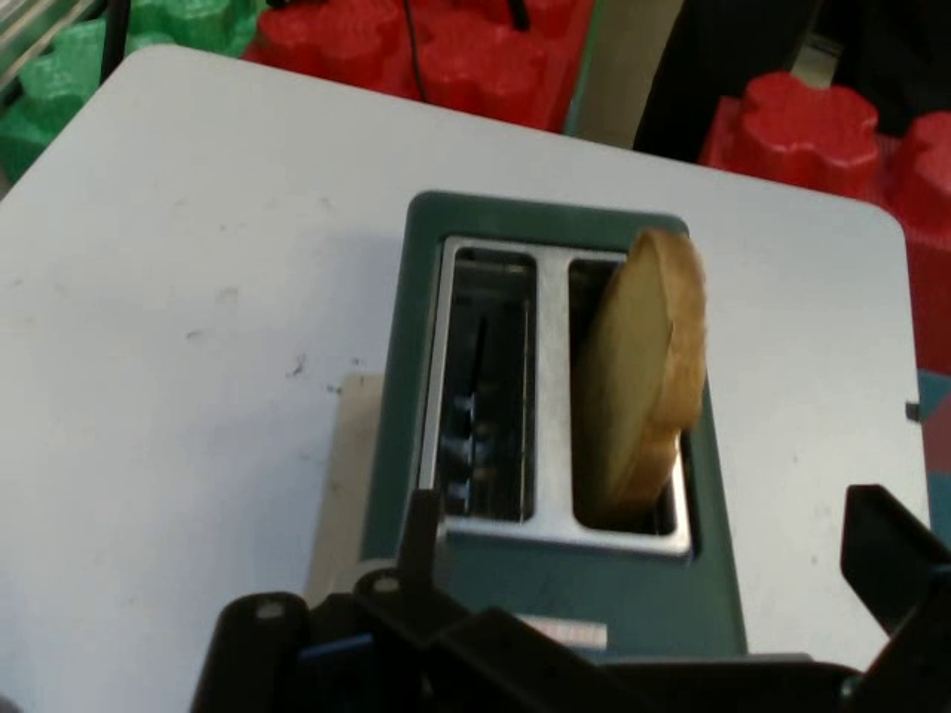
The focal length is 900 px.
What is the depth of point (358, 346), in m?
0.546
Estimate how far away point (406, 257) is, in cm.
38.2
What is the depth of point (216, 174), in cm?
63.1
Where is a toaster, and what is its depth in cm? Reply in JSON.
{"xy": [394, 444], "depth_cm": 31.9}
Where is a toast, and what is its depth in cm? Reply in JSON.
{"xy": [648, 372], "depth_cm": 30.7}
